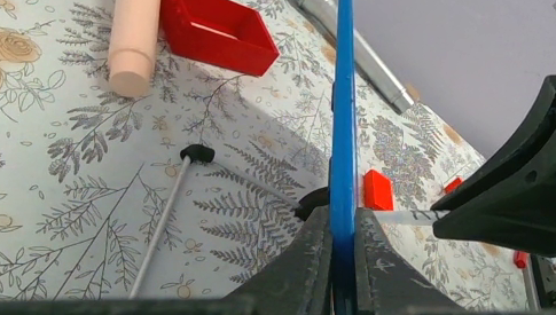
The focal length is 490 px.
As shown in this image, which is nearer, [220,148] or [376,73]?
[220,148]

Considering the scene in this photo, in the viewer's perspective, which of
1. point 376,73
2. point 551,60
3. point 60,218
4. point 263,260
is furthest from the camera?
point 551,60

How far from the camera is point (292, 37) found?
0.604m

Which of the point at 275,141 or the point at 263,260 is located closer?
the point at 263,260

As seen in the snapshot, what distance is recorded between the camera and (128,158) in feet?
1.087

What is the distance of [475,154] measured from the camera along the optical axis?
0.750 meters

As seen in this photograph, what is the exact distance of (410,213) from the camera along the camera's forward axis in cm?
32.2

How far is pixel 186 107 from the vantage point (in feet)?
1.308

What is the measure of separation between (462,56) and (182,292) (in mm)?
602

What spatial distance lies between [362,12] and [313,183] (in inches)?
15.83

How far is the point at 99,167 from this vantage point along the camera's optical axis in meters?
0.313

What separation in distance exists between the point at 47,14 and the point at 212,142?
14.5 cm

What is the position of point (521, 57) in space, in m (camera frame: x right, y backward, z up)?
(0.371, -0.707, 0.153)

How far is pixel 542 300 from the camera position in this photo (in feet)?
1.762

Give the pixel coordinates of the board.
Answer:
(344, 49)

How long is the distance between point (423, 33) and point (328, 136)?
1.085ft

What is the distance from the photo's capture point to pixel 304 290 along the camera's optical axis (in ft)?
0.273

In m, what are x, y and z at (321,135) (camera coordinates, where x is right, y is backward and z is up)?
(0.045, -0.497, 0.022)
